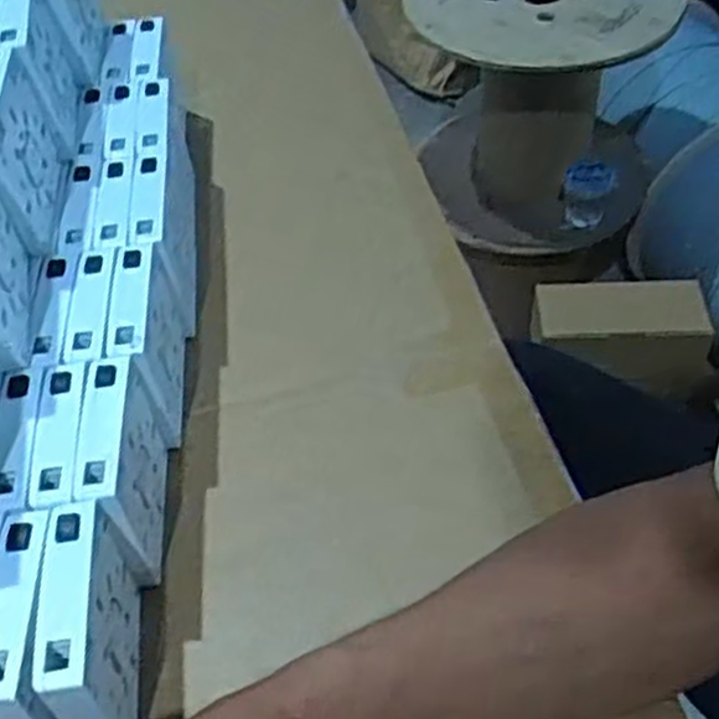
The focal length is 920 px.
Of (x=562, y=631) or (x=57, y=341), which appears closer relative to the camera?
(x=562, y=631)

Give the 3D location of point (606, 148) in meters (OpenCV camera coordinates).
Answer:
(0.372, -0.318, 1.382)

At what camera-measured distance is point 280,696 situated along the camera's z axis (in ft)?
1.162

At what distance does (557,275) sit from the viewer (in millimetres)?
1296

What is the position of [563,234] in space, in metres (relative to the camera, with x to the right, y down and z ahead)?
(0.280, -0.171, 1.265)

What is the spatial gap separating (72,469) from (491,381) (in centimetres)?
24.5

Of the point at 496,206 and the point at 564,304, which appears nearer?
the point at 564,304

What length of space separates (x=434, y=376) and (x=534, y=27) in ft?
2.373

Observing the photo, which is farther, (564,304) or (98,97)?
(564,304)

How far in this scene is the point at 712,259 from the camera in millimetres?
1252

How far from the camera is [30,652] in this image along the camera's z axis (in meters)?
0.372

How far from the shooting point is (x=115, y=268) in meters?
0.513

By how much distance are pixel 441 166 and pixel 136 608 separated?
3.292 ft

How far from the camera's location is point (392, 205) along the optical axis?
67.4cm

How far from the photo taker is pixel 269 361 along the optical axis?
57.7cm

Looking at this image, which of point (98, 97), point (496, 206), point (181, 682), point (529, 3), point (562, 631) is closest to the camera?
point (562, 631)

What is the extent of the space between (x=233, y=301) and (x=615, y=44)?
700mm

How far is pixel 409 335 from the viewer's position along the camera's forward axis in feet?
1.891

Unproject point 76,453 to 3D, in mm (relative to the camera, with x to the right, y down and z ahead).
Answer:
(-133, 44, 431)

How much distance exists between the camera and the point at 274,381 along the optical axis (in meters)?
0.569

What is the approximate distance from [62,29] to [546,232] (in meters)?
0.819

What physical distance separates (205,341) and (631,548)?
0.311 m

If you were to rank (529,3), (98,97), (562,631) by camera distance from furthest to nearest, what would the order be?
(529,3), (98,97), (562,631)
